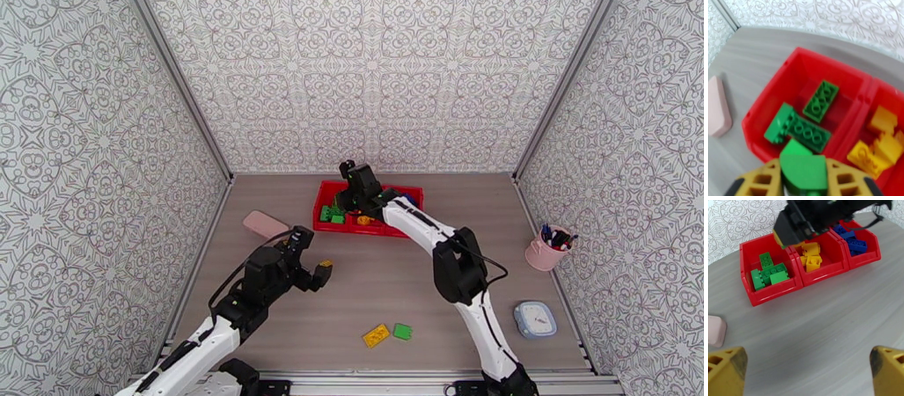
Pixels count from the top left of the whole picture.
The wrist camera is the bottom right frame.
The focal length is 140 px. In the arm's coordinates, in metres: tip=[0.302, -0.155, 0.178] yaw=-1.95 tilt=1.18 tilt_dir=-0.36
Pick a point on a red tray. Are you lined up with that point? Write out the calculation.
Red tray: at (772, 293)
Where the gripper would land if lowered vertically: (810, 376)
Error right in the image ≈ -0.076 m
Error up in the image ≈ 0.162 m
Image right, in the arm's axes = (cos(yaw), sin(yaw)) = (cos(-1.95), sin(-1.95)) = (-0.370, -0.929)
Image up, in the arm's axes = (-sin(yaw), cos(yaw)) = (0.929, -0.370)
Move = error right × image right + error up × image up = -0.076 × (-0.370, -0.929) + 0.162 × (0.929, -0.370) = (0.179, 0.011) m
New position = tip + move = (0.302, -0.155) + (0.179, 0.011) = (0.481, -0.144) m
Distance to move = √(0.179² + 0.011²) = 0.179 m
Lined up (within 0.02 m)? 0.179 ≥ 0.02, so no
